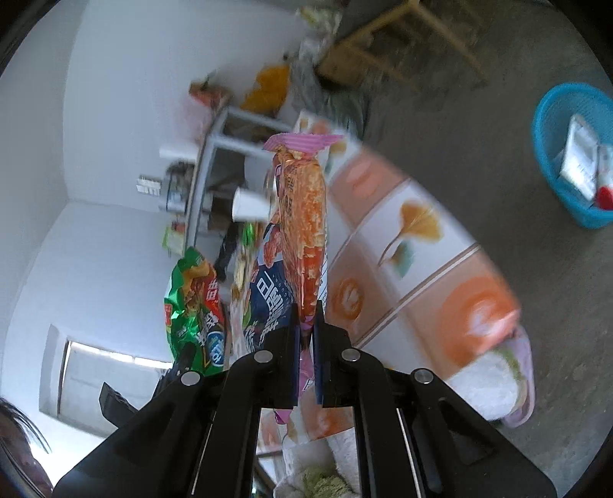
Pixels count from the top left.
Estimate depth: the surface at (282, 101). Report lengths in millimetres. 1440 mm.
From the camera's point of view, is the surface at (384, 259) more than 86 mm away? Yep.
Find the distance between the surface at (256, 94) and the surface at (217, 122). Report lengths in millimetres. 686 mm.
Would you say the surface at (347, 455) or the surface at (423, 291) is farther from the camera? The surface at (347, 455).
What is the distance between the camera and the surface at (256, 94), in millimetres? 1426 mm.
